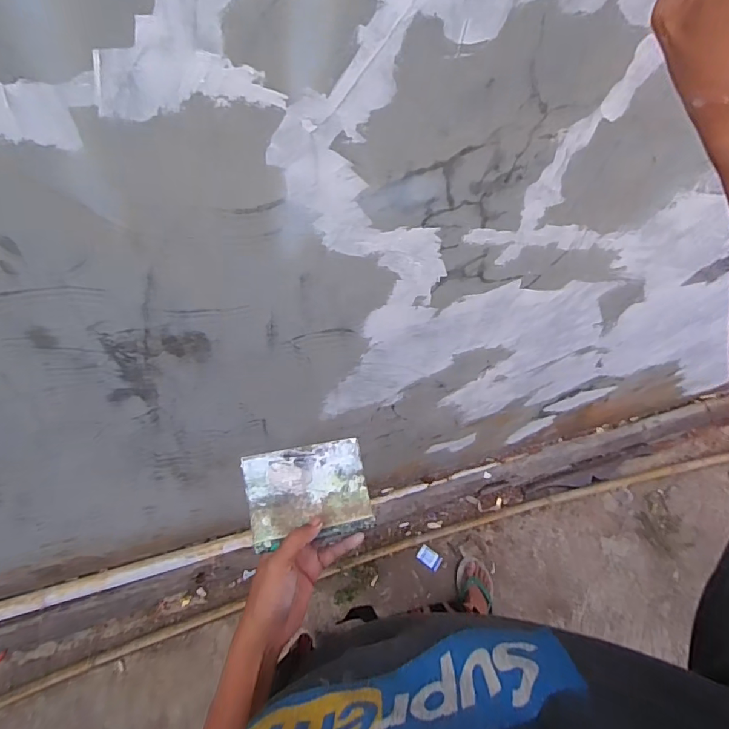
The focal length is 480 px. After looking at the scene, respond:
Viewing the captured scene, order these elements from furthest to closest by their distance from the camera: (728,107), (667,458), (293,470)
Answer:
(667,458)
(293,470)
(728,107)

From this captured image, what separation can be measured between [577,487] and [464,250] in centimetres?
121.3

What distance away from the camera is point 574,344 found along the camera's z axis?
876 mm

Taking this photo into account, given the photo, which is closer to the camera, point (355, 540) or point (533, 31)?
point (533, 31)

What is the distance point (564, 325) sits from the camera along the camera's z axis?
778mm

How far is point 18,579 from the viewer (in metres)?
1.156

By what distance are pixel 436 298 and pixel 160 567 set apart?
115.9cm

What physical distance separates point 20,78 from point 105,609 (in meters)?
1.395

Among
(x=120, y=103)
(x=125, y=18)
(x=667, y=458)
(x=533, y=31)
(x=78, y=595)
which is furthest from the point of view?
(x=667, y=458)

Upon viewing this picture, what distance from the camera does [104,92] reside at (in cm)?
28.7

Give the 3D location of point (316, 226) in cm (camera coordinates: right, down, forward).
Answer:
(-4.3, -12.4, 43.2)

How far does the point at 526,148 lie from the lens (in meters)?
0.424

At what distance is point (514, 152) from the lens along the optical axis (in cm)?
42.4

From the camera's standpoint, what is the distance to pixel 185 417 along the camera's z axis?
2.225 ft

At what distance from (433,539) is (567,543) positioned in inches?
15.97

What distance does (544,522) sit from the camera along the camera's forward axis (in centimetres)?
145.8

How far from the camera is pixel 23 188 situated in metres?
0.322

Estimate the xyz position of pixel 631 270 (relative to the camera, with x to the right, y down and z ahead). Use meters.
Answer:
(0.375, -0.132, 0.678)

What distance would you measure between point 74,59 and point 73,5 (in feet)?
0.091

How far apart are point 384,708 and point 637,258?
2.025 feet

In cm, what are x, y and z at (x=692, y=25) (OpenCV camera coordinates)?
(15.6, -16.1, 22.9)

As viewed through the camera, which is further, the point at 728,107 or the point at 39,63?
the point at 39,63

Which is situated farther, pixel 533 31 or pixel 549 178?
pixel 549 178
